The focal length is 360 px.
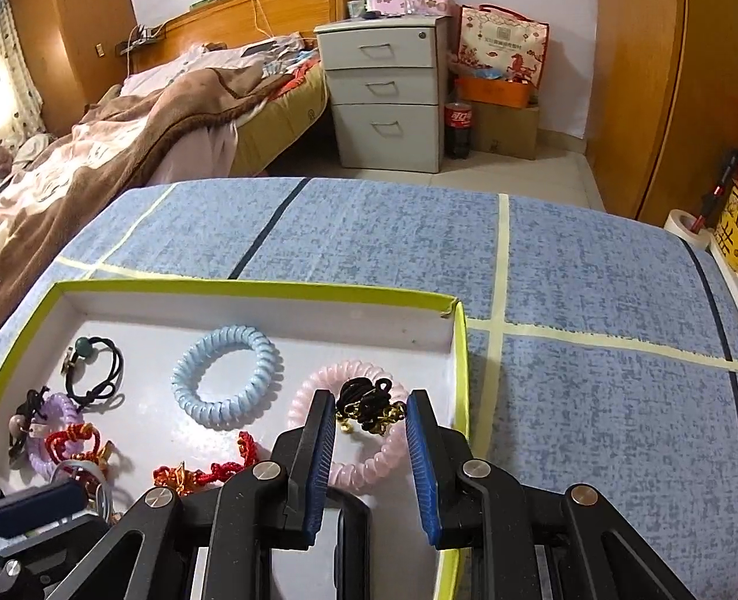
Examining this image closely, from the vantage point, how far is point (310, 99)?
1.048 m

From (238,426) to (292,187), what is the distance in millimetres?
196

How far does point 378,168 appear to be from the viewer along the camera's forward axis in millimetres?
1300

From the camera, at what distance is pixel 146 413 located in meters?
0.149

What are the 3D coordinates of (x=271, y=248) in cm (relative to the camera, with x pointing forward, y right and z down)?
(22.6, -6.3, -3.4)

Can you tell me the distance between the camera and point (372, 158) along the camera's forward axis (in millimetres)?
1272

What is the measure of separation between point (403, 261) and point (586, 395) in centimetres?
12.1

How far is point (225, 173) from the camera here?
29.71 inches

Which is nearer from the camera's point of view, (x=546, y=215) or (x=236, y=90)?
(x=546, y=215)

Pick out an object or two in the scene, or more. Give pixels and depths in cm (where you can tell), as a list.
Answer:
- bed [80,183]: 54.0 cm
- black band [350,568]
- pink coil tie [371,462]
- light blue coil tie [225,381]
- wooden wardrobe [691,66]

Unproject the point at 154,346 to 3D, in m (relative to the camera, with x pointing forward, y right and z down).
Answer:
(0.179, -0.123, 0.026)

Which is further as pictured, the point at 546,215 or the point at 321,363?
the point at 546,215

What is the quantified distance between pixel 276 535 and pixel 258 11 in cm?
187.4

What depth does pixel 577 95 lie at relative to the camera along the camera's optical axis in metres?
1.170

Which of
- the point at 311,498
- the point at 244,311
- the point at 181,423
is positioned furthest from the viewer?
the point at 244,311

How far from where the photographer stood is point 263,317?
168 millimetres

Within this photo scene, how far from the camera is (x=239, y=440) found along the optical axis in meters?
0.131

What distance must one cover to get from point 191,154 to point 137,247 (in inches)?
19.98
